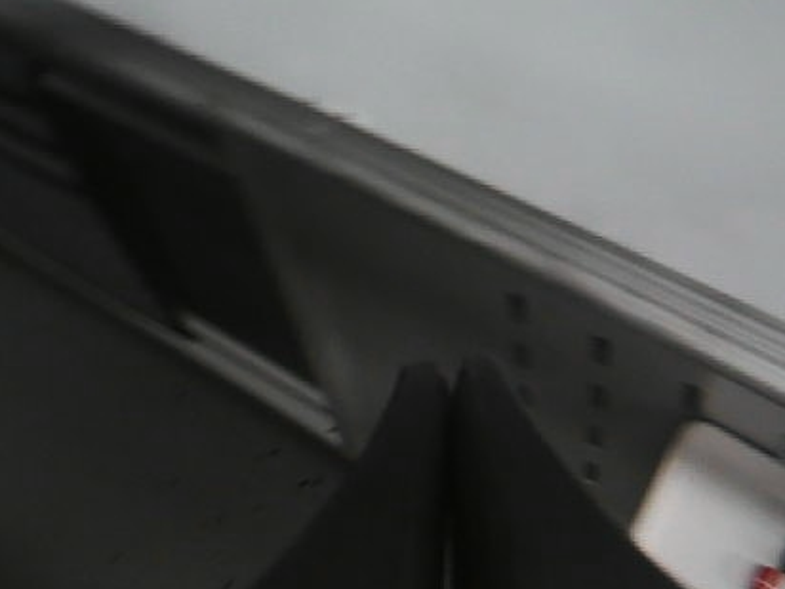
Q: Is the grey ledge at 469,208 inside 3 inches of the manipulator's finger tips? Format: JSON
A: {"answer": false}
